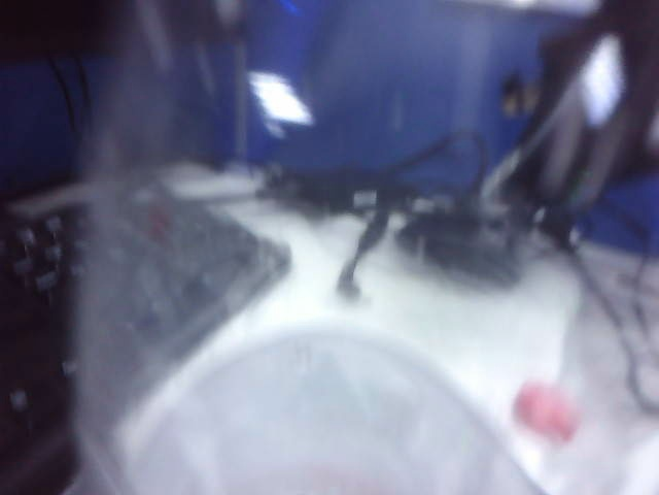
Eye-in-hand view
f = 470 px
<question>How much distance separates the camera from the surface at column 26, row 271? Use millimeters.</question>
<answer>Close to 244mm.</answer>
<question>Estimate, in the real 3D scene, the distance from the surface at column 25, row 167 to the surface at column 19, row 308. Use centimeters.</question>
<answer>That's roughly 27.9cm.</answer>
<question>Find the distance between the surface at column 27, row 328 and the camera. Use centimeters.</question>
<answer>It's roughly 20.9cm from the lens.</answer>
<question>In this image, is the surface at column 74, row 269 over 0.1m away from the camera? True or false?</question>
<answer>True.</answer>
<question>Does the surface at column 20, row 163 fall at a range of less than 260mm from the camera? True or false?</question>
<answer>False.</answer>
